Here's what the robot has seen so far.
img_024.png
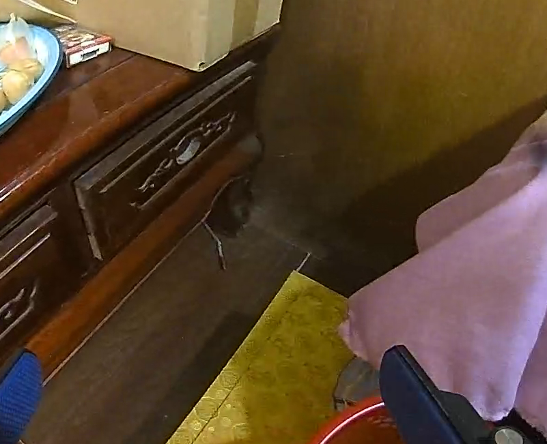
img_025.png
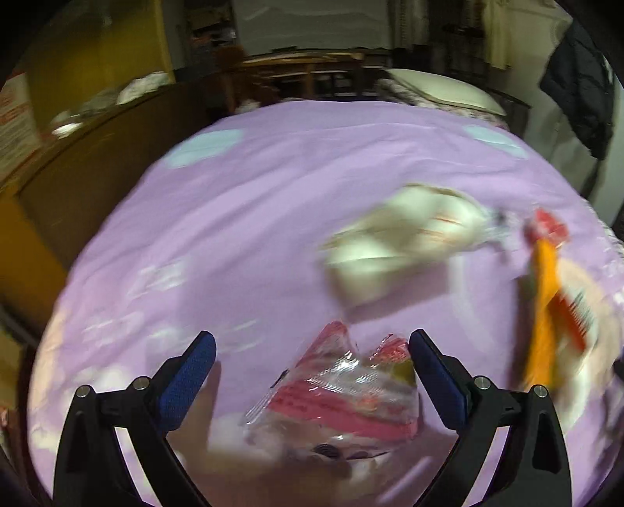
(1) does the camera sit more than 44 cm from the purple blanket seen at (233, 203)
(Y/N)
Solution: N
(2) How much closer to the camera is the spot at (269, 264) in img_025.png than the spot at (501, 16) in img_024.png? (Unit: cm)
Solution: 25.4 cm
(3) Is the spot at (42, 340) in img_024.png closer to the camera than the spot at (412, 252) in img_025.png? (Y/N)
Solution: N
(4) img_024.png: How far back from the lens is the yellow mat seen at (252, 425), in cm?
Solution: 44.0 cm
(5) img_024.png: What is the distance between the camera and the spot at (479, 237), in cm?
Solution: 27.9 cm
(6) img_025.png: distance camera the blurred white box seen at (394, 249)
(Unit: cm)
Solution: 12.6 cm
